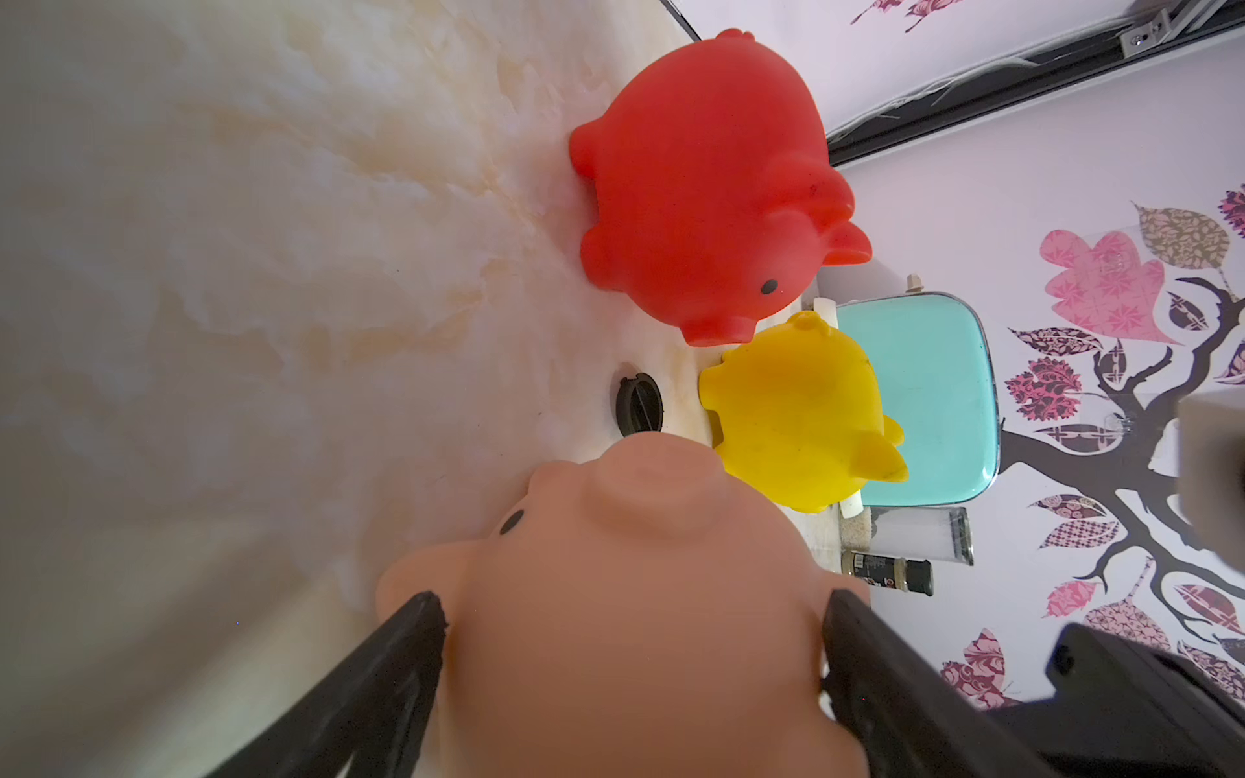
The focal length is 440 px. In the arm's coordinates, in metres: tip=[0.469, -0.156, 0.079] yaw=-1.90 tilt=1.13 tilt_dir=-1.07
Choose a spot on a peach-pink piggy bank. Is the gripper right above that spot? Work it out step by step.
Peach-pink piggy bank: pixel (640, 513)
Spot straight below the gripper: (627, 618)
Error right in the picture ≈ -0.002 m
Error up in the picture ≈ 0.021 m
Picture right, in the arm's axes = (cos(yaw), sin(yaw)) = (cos(-1.90), sin(-1.90)) = (-0.323, -0.946)
Picture up, in the arm's axes = (-sin(yaw), cos(yaw)) = (0.946, -0.323)
Move = error right * picture right + error up * picture up = -0.002 * (-0.323, -0.946) + 0.021 * (0.946, -0.323) = (0.021, -0.005) m
New position = tip + move = (0.469, -0.156) + (0.021, -0.005) = (0.490, -0.161) m
Length of the move = sqrt(0.021^2 + (-0.005)^2) = 0.022 m
Lined up (within 0.02 m)? 0.022 >= 0.02, so no
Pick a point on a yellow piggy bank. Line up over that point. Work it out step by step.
Yellow piggy bank: pixel (795, 416)
Spot straight below the gripper: (627, 618)
Error right in the picture ≈ 0.181 m
Error up in the picture ≈ 0.067 m
Picture right, in the arm's axes = (cos(yaw), sin(yaw)) = (cos(-1.90), sin(-1.90)) = (-0.323, -0.946)
Picture up, in the arm's axes = (-sin(yaw), cos(yaw)) = (0.946, -0.323)
Move = error right * picture right + error up * picture up = 0.181 * (-0.323, -0.946) + 0.067 * (0.946, -0.323) = (0.005, -0.193) m
New position = tip + move = (0.469, -0.156) + (0.005, -0.193) = (0.474, -0.349) m
Length of the move = sqrt(0.005^2 + (-0.193)^2) = 0.193 m
Lined up before moving (within 0.02 m)? 0.193 >= 0.02, so no
